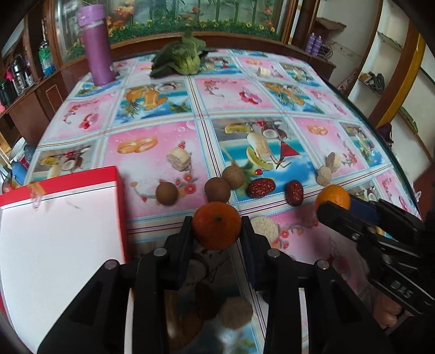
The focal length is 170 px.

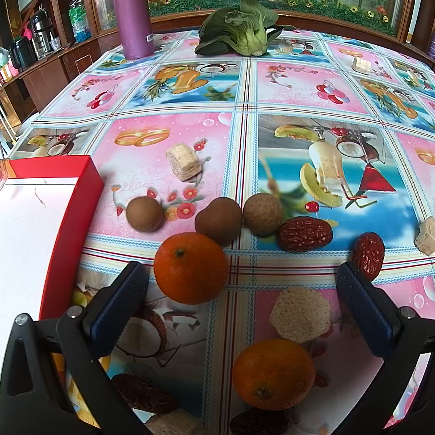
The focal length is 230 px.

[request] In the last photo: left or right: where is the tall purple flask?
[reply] left
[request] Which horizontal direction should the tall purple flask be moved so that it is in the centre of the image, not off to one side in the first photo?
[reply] right
